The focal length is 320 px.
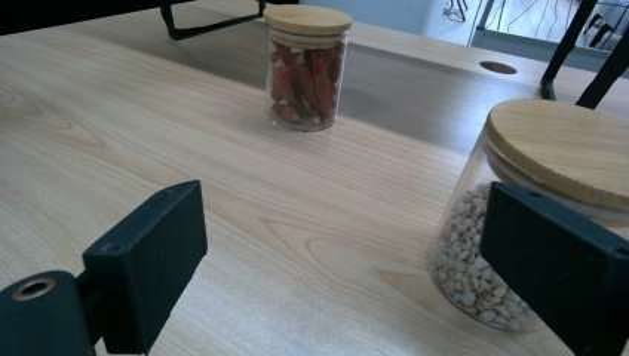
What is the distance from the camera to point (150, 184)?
0.163 metres

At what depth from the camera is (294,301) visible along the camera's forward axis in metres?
0.117

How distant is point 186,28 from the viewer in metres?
0.402

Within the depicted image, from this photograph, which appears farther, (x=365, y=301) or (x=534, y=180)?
(x=365, y=301)

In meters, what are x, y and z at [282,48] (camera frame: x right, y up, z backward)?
(-0.019, 0.078, -0.193)

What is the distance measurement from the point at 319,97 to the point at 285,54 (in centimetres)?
3.4

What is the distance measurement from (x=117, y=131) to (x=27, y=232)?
0.284 feet

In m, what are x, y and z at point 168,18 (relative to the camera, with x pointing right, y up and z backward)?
(-0.175, 0.193, -0.386)

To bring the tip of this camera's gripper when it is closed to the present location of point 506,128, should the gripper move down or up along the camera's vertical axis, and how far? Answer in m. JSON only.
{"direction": "up", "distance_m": 0.021}

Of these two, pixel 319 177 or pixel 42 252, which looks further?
pixel 319 177

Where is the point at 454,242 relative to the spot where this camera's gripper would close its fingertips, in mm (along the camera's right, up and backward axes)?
(41, -16, -3)

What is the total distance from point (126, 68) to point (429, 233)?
28.8 centimetres

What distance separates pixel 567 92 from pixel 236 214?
0.356 meters

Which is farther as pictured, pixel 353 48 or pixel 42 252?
pixel 353 48

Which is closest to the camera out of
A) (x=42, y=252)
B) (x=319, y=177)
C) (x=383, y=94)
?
(x=42, y=252)

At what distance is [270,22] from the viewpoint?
0.617ft

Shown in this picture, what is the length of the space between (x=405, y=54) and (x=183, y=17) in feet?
1.052

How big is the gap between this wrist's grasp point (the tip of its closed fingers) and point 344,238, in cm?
3.8

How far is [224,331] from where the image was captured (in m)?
0.106

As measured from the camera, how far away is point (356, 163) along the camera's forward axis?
19.3 cm

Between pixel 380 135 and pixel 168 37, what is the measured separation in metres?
0.299

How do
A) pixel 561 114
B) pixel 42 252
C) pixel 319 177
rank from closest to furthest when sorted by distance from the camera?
pixel 561 114, pixel 42 252, pixel 319 177

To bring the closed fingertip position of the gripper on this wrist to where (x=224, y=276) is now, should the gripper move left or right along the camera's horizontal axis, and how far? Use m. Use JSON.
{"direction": "left", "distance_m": 0.043}

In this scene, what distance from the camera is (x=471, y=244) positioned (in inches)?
4.26

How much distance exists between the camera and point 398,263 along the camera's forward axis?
0.444 feet

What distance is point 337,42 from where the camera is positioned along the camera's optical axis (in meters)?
0.194

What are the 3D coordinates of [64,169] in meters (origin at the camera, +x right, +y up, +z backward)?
(-0.130, 0.005, -0.166)
